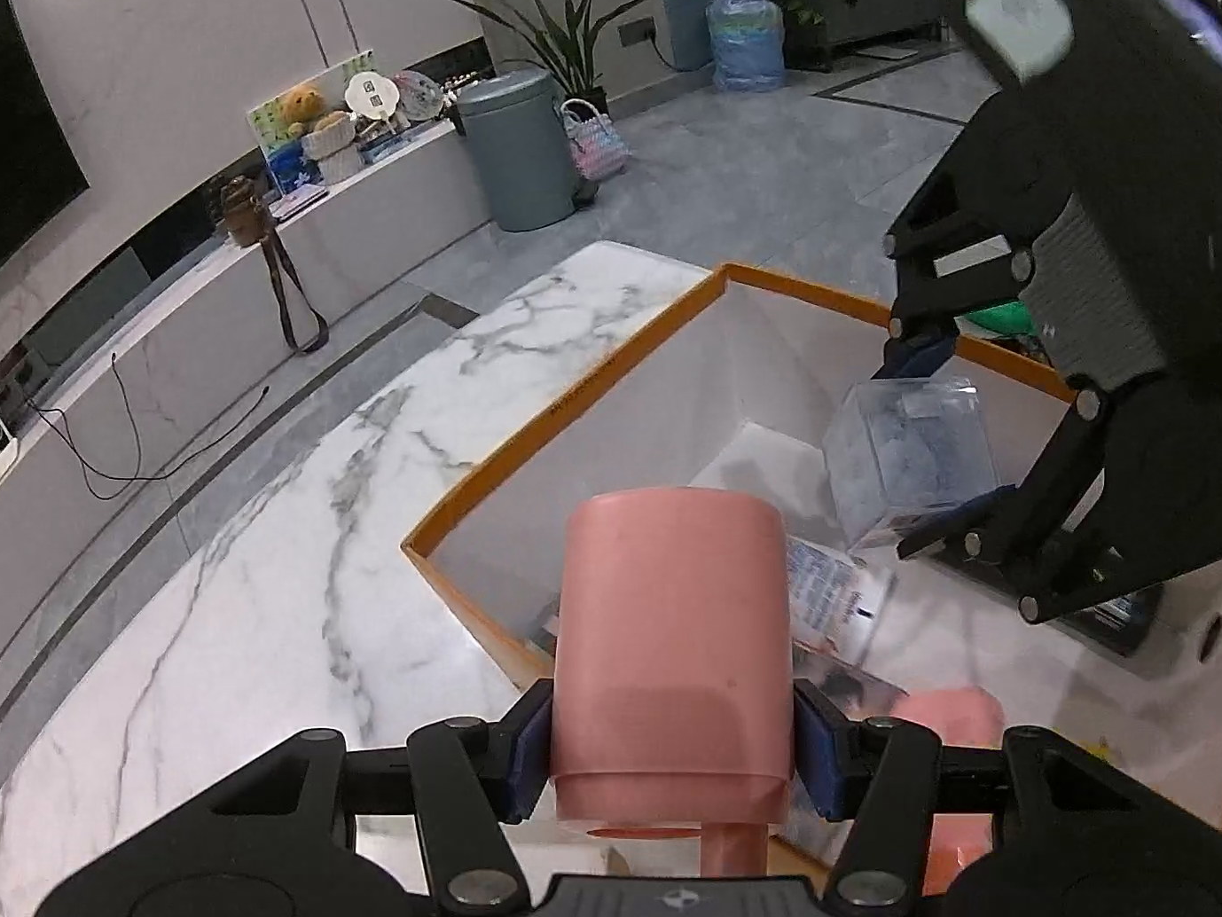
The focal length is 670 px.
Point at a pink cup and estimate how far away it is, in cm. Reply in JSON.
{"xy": [674, 655], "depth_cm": 12.3}
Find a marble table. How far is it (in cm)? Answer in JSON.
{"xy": [261, 583], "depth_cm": 39.8}
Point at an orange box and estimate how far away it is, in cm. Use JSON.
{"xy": [589, 390], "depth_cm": 28.1}
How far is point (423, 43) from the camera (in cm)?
137.7
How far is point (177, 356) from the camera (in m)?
1.163
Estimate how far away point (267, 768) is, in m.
0.081
